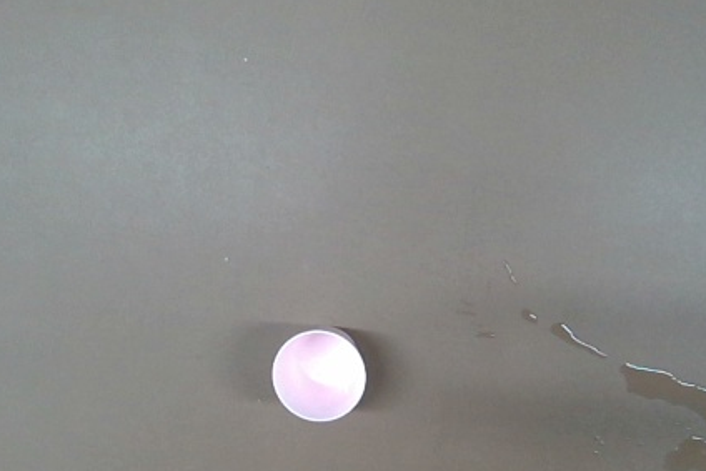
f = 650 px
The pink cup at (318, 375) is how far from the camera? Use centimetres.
Its depth is about 59.1 cm.
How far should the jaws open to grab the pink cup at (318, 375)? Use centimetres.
8.2 cm
